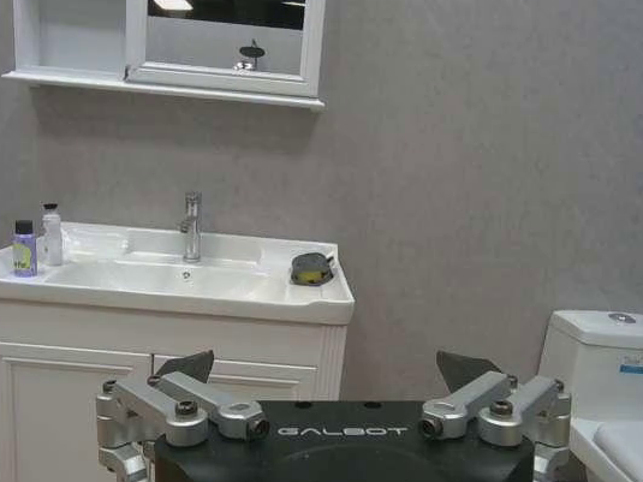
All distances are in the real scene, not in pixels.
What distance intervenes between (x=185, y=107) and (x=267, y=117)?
0.225 meters

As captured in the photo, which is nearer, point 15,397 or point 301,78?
point 15,397

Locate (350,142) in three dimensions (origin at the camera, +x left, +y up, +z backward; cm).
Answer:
(-7.8, 27.6, -131.9)

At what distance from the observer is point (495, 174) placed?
135.4 centimetres

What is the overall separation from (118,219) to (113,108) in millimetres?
306

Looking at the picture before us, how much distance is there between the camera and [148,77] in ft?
3.756

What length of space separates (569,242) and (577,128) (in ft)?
1.070

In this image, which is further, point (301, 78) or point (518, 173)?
point (518, 173)

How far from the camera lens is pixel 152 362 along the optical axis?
914 mm

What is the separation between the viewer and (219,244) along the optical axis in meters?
1.318

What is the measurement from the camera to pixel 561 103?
133.1 cm

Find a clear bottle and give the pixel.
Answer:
(52,234)

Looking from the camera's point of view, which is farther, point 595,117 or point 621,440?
point 595,117

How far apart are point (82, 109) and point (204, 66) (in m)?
0.375

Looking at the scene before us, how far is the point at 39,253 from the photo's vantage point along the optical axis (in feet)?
3.761

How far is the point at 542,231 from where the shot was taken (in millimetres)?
1387

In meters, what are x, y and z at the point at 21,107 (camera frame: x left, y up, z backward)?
(0.825, 0.367, -1.245)

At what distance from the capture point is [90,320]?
89.1 centimetres
